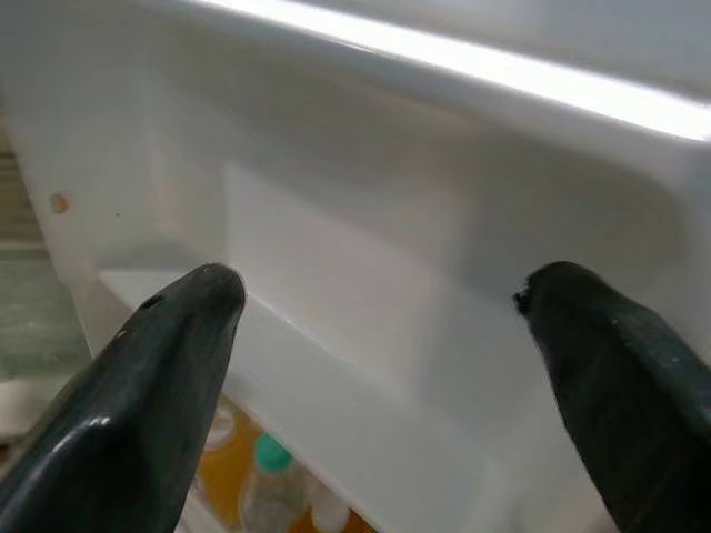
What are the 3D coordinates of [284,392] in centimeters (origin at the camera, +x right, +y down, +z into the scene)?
(-4.3, 8.0, 28.0)

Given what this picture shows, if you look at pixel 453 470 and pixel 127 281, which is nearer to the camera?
pixel 453 470

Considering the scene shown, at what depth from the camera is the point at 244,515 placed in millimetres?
423

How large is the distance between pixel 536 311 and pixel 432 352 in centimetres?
15.9

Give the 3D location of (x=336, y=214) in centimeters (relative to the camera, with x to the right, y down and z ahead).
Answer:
(-1.1, -2.7, 25.3)

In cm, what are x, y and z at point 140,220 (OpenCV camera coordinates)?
(-16.7, -3.3, 35.0)

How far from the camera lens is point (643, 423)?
64mm

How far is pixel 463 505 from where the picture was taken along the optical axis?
0.22 metres

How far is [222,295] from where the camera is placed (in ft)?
0.29

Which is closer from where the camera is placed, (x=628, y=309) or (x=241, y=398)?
(x=628, y=309)

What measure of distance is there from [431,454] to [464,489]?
24 millimetres

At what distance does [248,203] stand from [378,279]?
4.23 inches

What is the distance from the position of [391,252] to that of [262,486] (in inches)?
11.01

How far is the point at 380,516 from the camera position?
222mm

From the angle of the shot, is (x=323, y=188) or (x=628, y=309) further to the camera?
(x=323, y=188)

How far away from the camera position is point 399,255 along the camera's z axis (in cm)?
23.6

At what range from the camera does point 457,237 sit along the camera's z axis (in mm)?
207

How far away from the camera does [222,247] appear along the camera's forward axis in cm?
34.3

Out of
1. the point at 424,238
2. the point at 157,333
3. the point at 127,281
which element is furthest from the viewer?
the point at 127,281

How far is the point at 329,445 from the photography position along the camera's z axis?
0.830 feet

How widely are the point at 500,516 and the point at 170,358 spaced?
0.20m

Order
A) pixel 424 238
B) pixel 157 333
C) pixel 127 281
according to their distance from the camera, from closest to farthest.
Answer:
pixel 157 333 → pixel 424 238 → pixel 127 281

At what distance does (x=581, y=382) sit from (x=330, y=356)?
22.8cm
